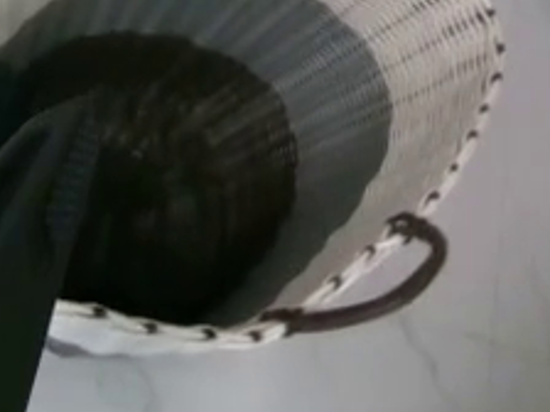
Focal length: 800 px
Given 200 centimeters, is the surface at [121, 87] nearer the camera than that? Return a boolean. true
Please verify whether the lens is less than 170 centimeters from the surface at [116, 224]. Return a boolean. true
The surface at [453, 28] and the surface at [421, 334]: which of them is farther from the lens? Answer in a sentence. The surface at [421, 334] lies farther out.
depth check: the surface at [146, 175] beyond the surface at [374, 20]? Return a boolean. true
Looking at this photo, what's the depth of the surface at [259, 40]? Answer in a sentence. That's 83.6 centimeters.
